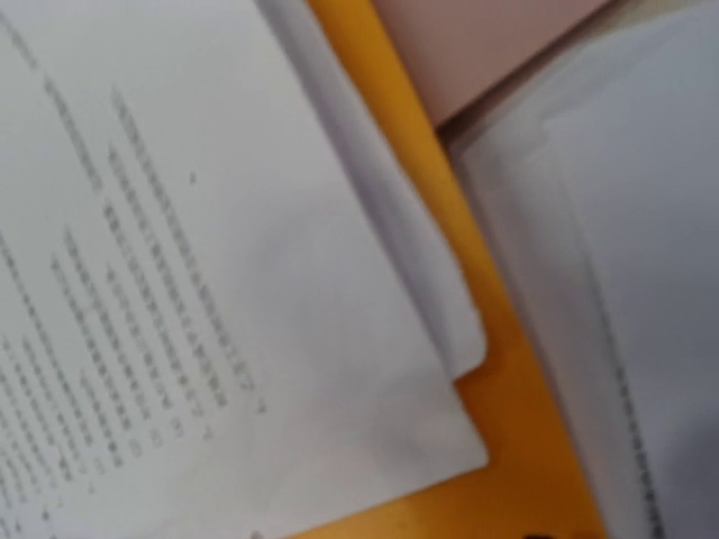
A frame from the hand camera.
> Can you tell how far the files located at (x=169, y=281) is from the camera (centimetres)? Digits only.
15.2
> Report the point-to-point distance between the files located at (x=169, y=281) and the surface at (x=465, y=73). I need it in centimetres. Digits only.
9.7
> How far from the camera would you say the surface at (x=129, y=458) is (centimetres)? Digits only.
15.7
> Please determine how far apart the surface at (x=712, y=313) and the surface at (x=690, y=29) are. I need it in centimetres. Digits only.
7.5
